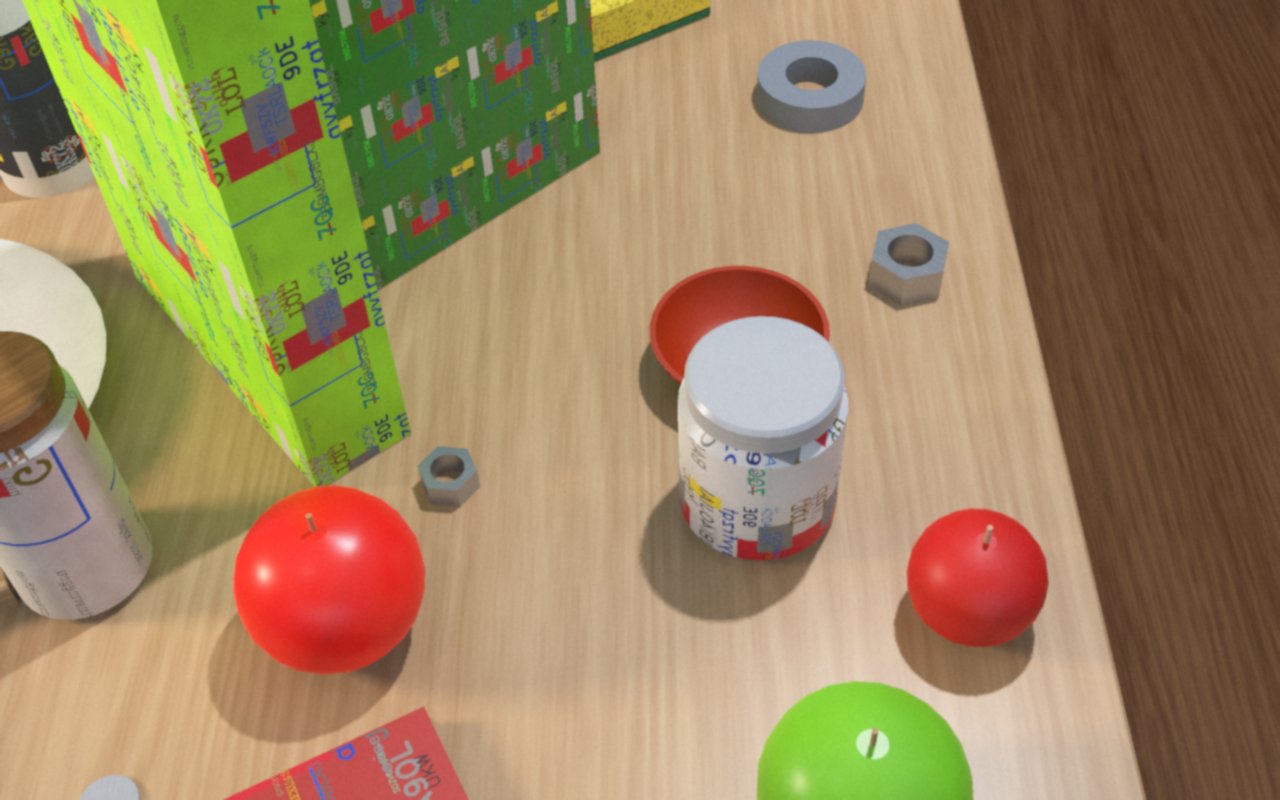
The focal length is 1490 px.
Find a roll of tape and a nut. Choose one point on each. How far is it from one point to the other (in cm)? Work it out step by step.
Roll of tape: pixel (811, 103), depth ≈ 88.0 cm
Nut: pixel (444, 464), depth ≈ 73.1 cm
Gap across the image ≈ 28.7 cm
Depth gap = 88.0 − 73.1 = 14.9 cm
Distance = √(gap across the image² + depth gap²) = √(28.7² + 14.9²) = 32.3 cm
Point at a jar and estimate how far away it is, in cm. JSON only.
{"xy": [761, 437], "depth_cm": 62.5}
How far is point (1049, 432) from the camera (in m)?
0.741
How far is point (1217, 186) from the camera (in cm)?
212.8
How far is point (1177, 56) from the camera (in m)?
2.320
